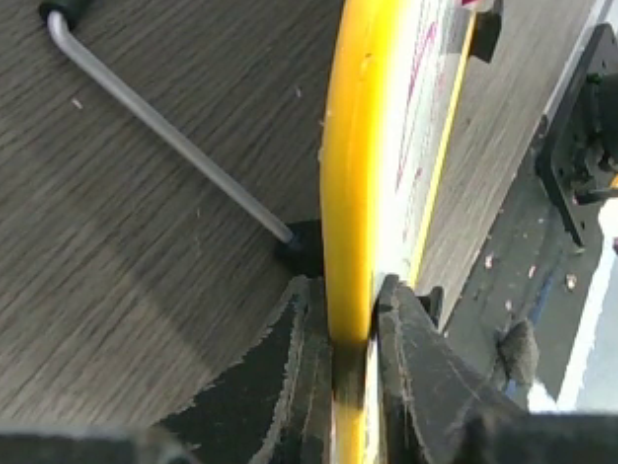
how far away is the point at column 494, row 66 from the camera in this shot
That's 41.7cm.
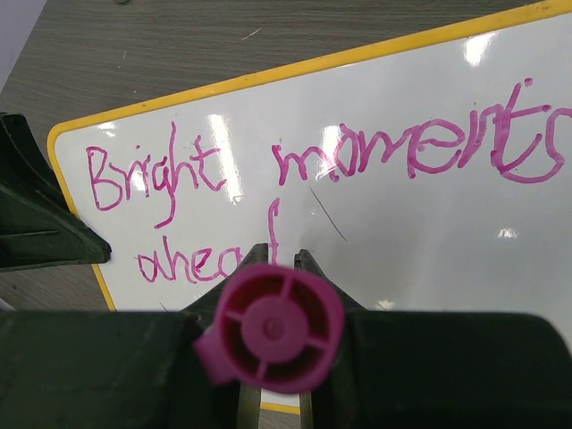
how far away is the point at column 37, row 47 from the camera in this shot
That's 52.4cm.
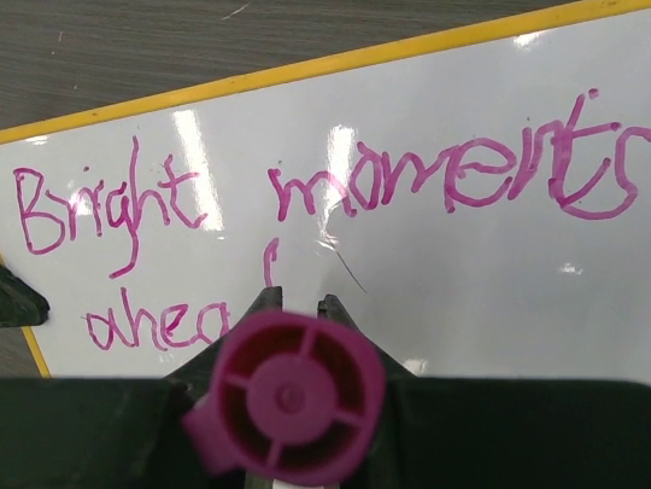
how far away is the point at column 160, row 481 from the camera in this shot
That's 3.8cm.
